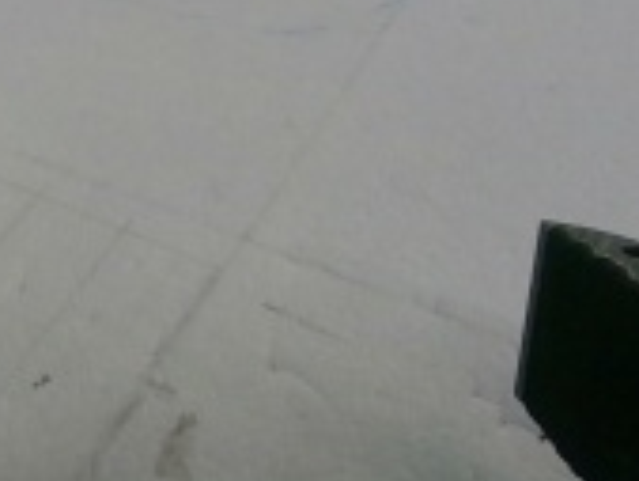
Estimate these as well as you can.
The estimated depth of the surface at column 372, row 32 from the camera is 18.0 cm.
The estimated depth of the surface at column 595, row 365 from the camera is 9.0 cm.
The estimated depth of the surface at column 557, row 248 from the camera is 9.5 cm.
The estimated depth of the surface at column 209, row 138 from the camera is 16.0 cm.
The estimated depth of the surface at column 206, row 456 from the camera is 11.9 cm.
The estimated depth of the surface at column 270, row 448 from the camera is 12.0 cm.
